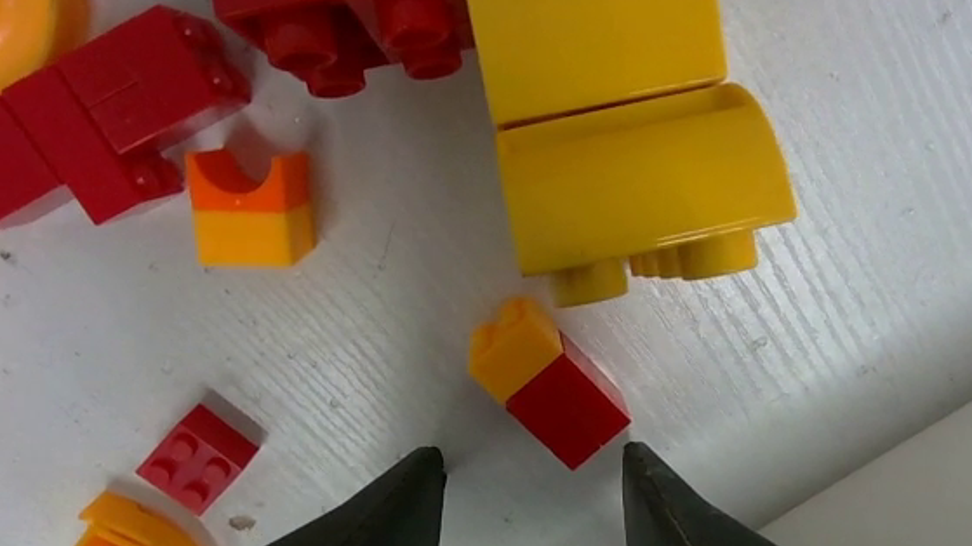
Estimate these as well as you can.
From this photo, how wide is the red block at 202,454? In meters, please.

0.015 meters

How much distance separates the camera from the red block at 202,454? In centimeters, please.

13.9 centimeters

